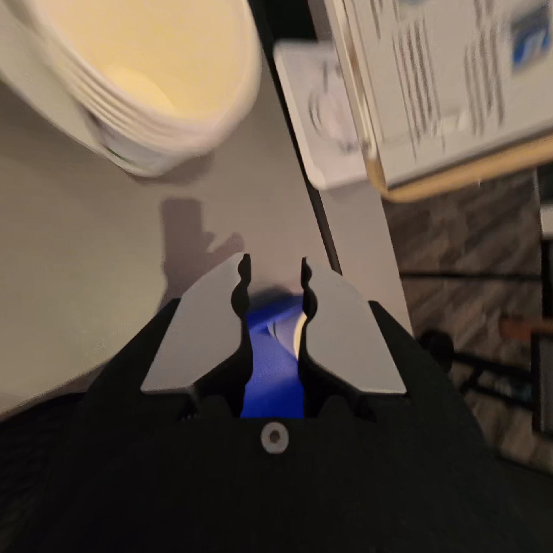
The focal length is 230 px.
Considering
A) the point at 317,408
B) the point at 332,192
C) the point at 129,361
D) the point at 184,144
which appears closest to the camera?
the point at 129,361

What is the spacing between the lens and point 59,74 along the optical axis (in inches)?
4.03

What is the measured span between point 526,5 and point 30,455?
2.035 ft

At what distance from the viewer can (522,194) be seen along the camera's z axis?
2539mm

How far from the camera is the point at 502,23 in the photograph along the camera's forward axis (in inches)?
7.85

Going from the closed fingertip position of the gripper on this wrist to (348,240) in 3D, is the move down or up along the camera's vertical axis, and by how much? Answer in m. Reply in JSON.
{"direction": "up", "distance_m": 0.060}

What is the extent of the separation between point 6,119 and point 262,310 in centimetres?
35.6

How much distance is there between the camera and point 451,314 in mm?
1930

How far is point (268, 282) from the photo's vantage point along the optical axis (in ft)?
1.26

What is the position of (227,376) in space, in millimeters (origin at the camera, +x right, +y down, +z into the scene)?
(-14, 29, 67)

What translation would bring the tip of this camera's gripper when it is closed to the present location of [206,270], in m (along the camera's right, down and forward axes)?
(-0.101, 0.002, 0.196)

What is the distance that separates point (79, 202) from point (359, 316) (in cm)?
33.4

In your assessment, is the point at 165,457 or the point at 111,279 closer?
the point at 165,457

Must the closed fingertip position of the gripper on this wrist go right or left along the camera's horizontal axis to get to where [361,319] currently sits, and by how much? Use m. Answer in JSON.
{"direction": "right", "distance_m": 0.031}

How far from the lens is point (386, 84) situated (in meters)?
0.26

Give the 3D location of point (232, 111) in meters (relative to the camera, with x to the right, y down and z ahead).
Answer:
(-0.023, -0.085, 0.120)

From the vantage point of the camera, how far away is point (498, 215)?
2.29m

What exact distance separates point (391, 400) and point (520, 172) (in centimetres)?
376.5

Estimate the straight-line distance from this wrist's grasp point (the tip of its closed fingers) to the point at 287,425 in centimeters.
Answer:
10.1

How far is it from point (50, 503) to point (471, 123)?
0.36 m

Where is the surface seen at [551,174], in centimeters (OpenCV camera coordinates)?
(337.8, -125.2, 284.5)

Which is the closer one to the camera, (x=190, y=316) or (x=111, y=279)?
(x=190, y=316)

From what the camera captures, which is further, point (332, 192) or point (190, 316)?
point (332, 192)

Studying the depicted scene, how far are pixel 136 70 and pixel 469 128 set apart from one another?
298 mm

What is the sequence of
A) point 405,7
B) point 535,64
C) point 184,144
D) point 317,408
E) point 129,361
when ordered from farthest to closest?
point 317,408, point 405,7, point 535,64, point 184,144, point 129,361

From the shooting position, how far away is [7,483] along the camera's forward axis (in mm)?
237

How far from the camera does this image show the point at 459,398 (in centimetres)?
6.0
